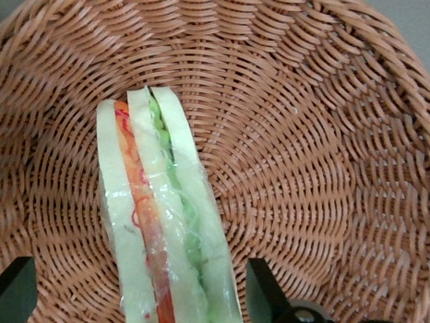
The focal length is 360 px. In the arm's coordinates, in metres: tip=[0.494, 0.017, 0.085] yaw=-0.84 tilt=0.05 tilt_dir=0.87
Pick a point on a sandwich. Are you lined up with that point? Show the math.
Sandwich: at (164, 255)
Where the gripper would land: (144, 263)
Offset right in the picture ≈ 0.009 m
Offset up in the picture ≈ 0.009 m
Picture right, in the arm's axes = (cos(yaw), sin(yaw)) = (cos(-0.84), sin(-0.84)) = (0.667, -0.745)
Picture up, in the arm's axes = (-sin(yaw), cos(yaw)) = (0.745, 0.667)
Move = offset right * picture right + offset up * picture up = 0.009 * (0.667, -0.745) + 0.009 * (0.745, 0.667) = (0.013, -0.001) m
Goal = tip + move = (0.494, 0.017) + (0.013, -0.001) = (0.507, 0.016) m
Length of the move = sqrt(0.013^2 + (-0.001)^2) = 0.013 m
Lined up (within 0.02 m)? 0.013 < 0.02, so yes
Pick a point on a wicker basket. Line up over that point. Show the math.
Wicker basket: at (314, 107)
Where the gripper would land: (144, 263)
Offset right in the picture ≈ 0.105 m
Offset up in the picture ≈ 0.071 m
Picture right, in the arm's axes = (cos(yaw), sin(yaw)) = (cos(-0.84), sin(-0.84)) = (0.667, -0.745)
Picture up, in the arm's axes = (-sin(yaw), cos(yaw)) = (0.745, 0.667)
Move = offset right * picture right + offset up * picture up = 0.105 * (0.667, -0.745) + 0.071 * (0.745, 0.667) = (0.123, -0.031) m
Goal = tip + move = (0.494, 0.017) + (0.123, -0.031) = (0.617, -0.014) m
Length of the move = sqrt(0.123^2 + (-0.031)^2) = 0.127 m
Lined up before the move (within 0.02 m)? 0.127 >= 0.02, so no
